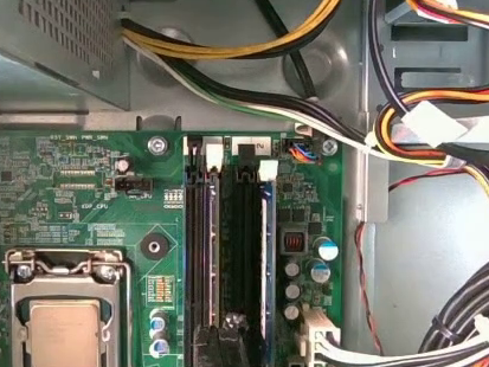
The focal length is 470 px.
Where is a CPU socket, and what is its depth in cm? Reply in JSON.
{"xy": [66, 327], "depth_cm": 19.7}
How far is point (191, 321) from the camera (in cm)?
19.0
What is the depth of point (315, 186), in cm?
20.0
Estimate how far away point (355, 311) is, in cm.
20.8
